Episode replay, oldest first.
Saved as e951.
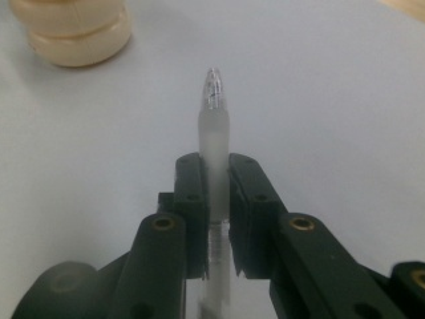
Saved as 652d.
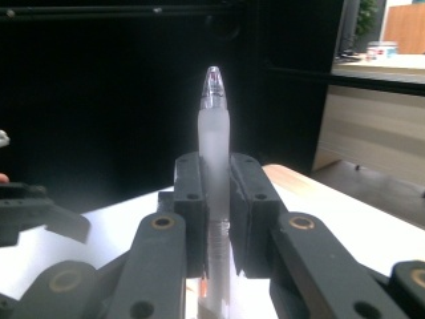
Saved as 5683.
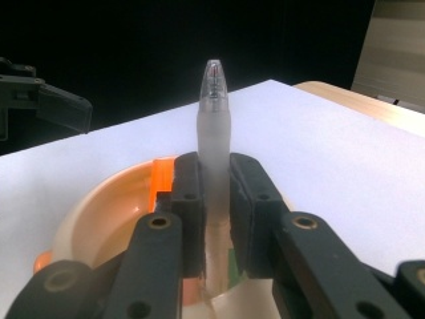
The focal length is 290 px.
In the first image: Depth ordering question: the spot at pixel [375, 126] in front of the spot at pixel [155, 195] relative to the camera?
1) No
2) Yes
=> 1
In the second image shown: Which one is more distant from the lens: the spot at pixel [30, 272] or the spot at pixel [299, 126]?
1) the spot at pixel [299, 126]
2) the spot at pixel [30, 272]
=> 1
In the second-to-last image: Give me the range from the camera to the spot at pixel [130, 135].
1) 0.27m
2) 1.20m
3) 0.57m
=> 2
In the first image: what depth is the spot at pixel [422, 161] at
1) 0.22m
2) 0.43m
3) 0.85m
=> 1
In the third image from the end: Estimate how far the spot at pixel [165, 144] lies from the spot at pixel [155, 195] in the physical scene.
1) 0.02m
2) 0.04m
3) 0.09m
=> 2
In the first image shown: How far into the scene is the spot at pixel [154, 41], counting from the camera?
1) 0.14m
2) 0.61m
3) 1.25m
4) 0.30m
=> 4
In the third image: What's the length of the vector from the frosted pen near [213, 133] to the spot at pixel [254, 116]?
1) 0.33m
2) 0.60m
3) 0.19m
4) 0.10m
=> 1
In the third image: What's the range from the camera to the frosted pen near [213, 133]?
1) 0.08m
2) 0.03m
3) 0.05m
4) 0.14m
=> 1
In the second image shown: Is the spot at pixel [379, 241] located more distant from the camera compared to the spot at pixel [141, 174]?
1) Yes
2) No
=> 2
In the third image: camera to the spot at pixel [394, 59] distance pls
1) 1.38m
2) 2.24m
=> 1
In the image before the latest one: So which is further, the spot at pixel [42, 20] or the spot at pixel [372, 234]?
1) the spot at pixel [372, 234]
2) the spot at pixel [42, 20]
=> 2
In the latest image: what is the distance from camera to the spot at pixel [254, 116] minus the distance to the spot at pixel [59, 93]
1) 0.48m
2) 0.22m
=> 2
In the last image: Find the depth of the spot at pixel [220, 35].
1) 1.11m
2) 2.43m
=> 1
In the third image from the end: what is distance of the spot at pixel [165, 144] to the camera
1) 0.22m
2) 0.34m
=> 1
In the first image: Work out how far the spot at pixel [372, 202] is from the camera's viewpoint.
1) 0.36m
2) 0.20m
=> 2
